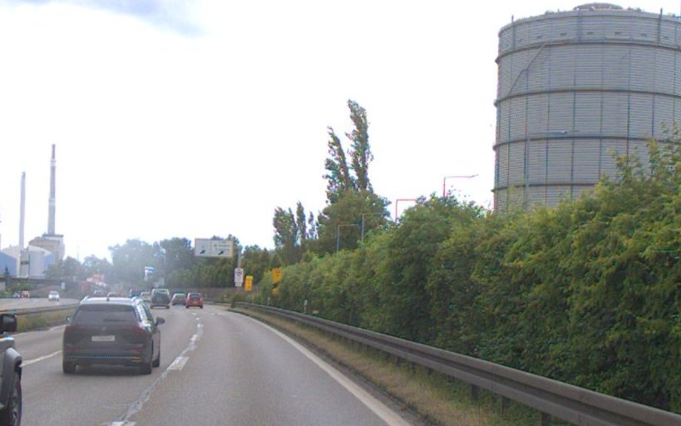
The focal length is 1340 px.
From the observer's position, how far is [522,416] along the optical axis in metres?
14.0

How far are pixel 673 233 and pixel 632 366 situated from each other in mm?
2615

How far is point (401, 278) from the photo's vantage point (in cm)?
2743

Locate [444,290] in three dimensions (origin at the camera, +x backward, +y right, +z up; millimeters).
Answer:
(-24209, 1866, -1333)

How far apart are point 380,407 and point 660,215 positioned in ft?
27.9

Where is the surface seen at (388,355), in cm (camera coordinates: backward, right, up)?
(-2695, 97, -274)

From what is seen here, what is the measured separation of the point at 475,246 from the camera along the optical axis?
21081 mm

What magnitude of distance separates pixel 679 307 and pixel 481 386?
519 cm

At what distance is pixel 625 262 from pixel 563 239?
10.9 ft

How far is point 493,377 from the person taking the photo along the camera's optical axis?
51.6 ft

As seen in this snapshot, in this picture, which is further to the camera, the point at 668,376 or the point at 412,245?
the point at 412,245

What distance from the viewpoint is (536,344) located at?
1658cm

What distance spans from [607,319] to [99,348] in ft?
44.9

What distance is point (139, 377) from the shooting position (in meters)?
26.0

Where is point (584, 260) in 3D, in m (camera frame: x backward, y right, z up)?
(-13.31, 2.41, -0.45)

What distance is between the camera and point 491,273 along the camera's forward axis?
19077 mm

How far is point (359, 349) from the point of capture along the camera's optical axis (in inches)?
1289

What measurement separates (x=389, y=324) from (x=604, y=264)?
58.3 feet

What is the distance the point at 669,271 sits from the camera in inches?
439
